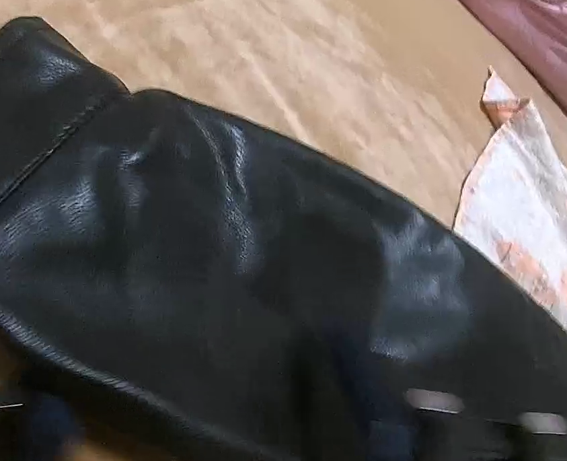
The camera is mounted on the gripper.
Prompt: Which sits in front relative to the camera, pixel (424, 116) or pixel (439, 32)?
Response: Pixel (424, 116)

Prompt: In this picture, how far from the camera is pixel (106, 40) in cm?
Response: About 17.0 centimetres

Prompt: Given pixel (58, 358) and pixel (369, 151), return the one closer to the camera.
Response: Pixel (58, 358)

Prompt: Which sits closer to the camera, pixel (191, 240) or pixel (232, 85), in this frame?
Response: Pixel (191, 240)

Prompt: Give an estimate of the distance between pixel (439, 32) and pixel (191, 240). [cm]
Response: About 46.6 centimetres

